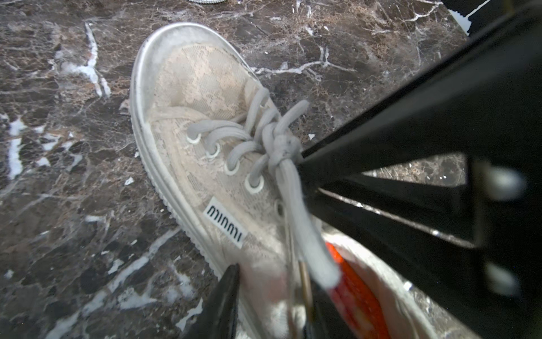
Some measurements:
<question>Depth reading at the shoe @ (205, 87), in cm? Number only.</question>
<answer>13.2</answer>
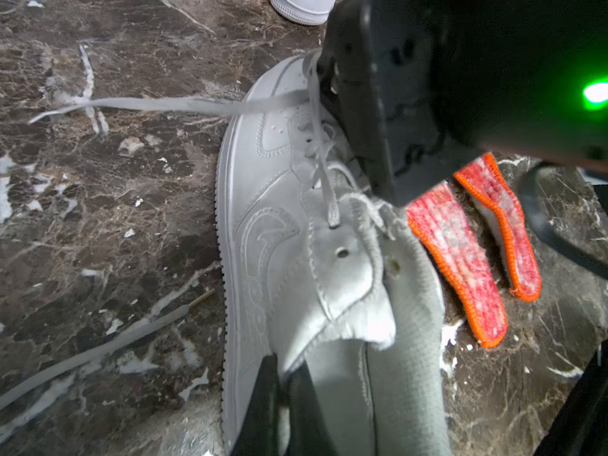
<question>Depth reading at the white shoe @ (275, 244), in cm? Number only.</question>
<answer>11.5</answer>
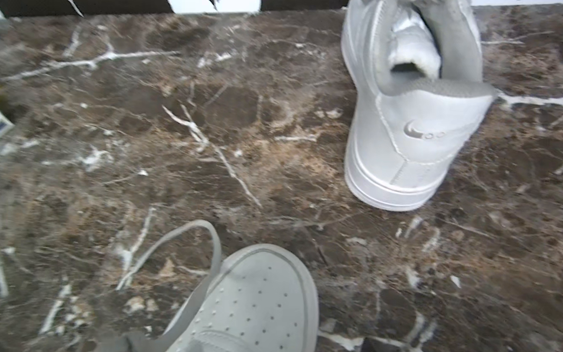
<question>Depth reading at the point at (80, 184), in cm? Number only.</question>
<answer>27.1</answer>
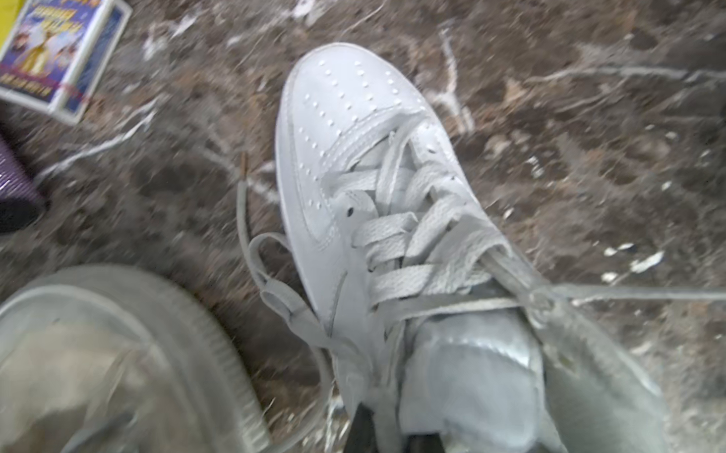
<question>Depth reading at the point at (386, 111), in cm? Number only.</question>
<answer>15.7</answer>
